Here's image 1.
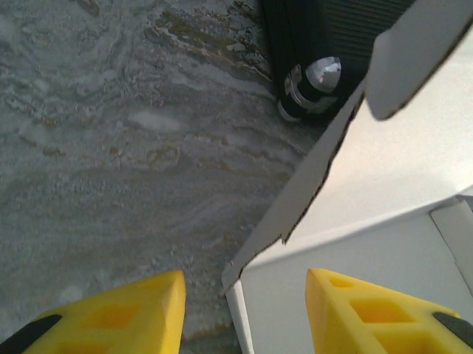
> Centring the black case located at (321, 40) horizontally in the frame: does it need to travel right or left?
left
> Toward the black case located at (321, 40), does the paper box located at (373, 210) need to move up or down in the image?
up
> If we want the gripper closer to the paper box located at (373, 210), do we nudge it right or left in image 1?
right
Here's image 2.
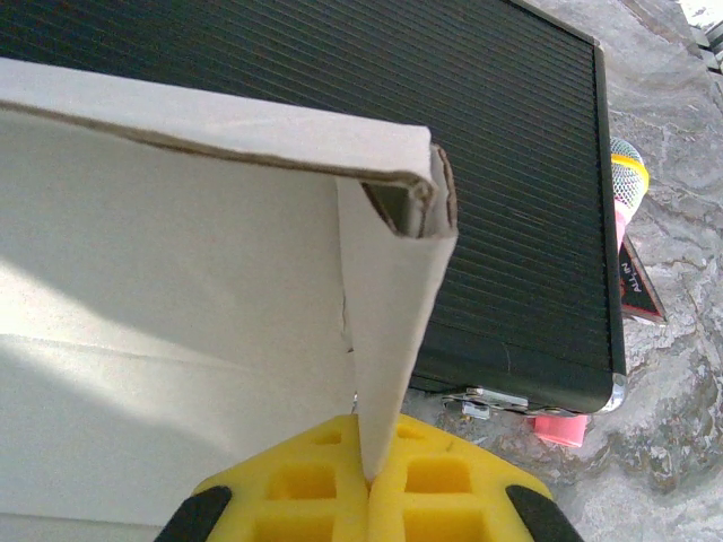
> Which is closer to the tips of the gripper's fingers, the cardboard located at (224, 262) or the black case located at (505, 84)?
cardboard
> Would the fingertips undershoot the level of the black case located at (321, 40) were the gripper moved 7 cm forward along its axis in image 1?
Yep
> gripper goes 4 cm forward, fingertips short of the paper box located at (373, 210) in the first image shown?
Yep
